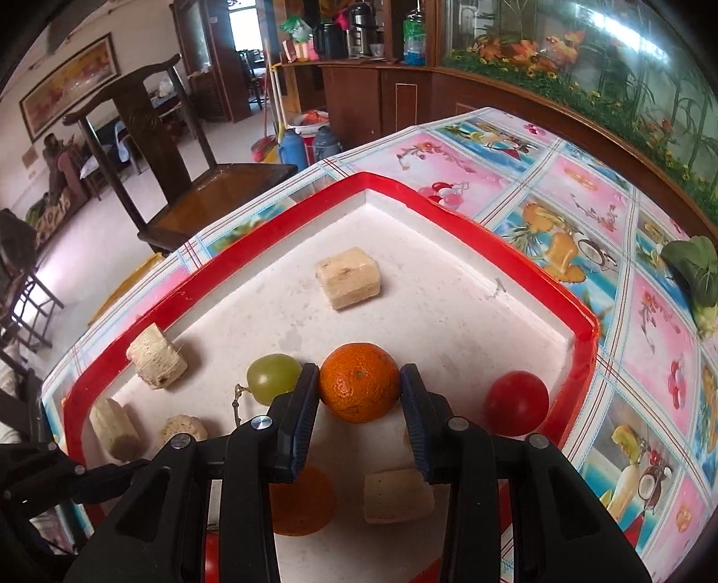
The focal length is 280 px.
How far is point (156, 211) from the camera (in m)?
1.655
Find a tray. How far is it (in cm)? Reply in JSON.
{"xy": [507, 251], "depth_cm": 14.5}
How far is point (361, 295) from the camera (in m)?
0.151
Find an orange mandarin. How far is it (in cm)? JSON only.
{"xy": [360, 382], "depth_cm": 10.6}
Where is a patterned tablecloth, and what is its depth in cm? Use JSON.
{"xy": [584, 197], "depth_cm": 22.9}
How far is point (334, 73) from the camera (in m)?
1.064
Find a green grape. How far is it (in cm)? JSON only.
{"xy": [273, 378], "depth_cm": 11.6}
